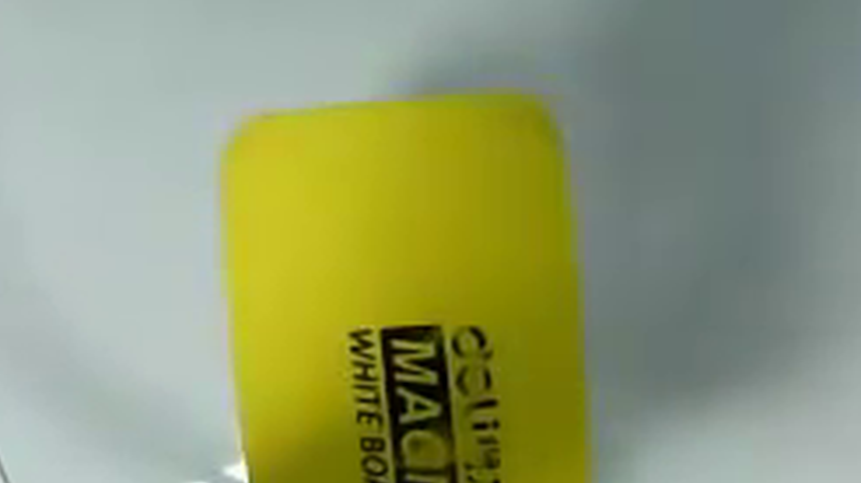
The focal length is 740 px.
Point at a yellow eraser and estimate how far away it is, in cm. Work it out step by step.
Location: (397, 232)
Opposite edges: (246, 462), (585, 440)
Size in the image = sqrt((585 - 246)^2 + (462 - 440)^2) = 340 px
Real size ≈ 4.6 cm
Distance from the camera = focal length * real size / size in the image = 740 * 4.6 / 340 = 10.0 cm
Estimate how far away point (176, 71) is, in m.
0.188
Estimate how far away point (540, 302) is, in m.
0.098
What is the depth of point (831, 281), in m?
0.173
